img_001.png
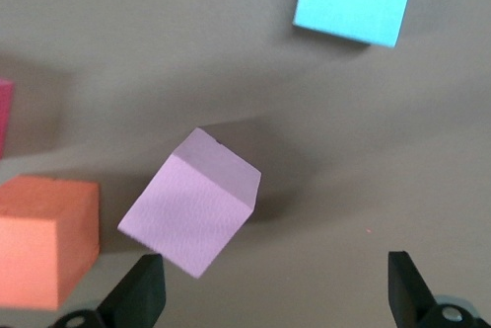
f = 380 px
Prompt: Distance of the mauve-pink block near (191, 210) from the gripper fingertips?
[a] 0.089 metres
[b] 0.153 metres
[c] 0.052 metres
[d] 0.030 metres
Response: a

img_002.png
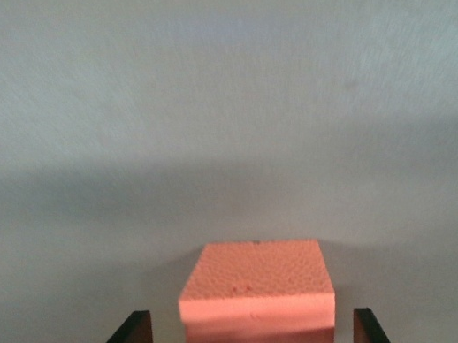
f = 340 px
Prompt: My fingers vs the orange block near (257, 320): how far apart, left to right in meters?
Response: 0.004 metres right.

